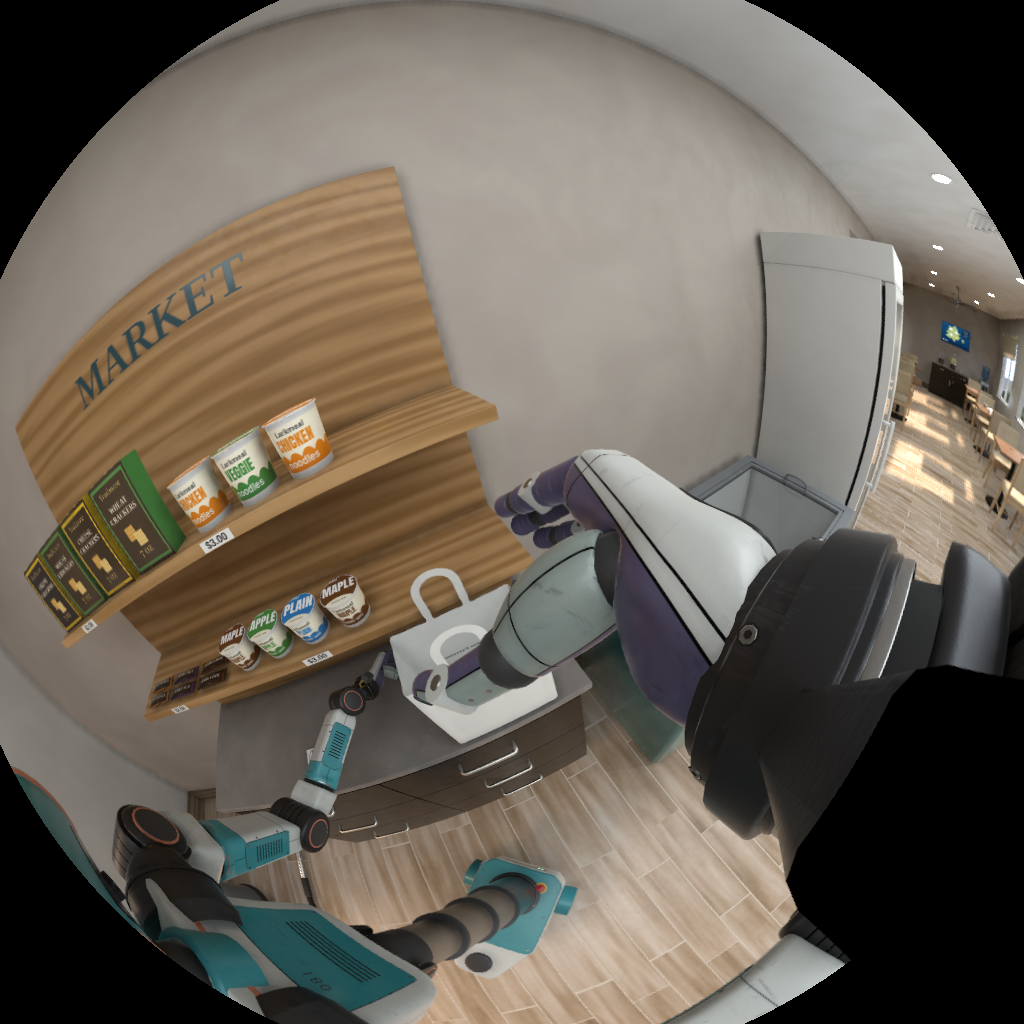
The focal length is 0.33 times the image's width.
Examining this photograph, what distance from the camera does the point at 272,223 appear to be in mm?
362

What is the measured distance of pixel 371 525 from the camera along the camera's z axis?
767mm

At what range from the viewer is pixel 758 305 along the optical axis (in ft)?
3.342

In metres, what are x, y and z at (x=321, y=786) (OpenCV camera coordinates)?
(-0.370, 0.533, 0.430)

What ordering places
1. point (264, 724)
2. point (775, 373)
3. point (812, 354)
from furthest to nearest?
point (775, 373)
point (812, 354)
point (264, 724)

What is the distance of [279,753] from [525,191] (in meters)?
1.630

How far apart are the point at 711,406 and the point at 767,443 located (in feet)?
1.808

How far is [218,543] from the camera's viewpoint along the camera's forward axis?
1.285ft

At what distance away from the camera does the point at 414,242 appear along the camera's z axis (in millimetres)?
532

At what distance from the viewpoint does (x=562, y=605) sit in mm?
81

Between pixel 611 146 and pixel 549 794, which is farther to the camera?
pixel 549 794

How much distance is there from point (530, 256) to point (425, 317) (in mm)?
303

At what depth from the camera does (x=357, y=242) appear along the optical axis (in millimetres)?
465

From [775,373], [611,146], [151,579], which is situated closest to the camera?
[151,579]

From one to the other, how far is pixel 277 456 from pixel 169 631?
2.310 feet

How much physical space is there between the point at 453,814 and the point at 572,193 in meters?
2.161

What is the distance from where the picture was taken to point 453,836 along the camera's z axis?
100.2cm

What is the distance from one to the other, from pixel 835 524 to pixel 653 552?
1472 millimetres

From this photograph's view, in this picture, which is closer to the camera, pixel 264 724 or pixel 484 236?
pixel 484 236

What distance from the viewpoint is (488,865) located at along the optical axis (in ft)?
2.483

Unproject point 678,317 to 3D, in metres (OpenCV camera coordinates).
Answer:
(0.544, -0.635, 0.888)

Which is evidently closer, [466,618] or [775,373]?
[466,618]

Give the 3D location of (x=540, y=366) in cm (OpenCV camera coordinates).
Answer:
(7.1, -36.4, 79.4)
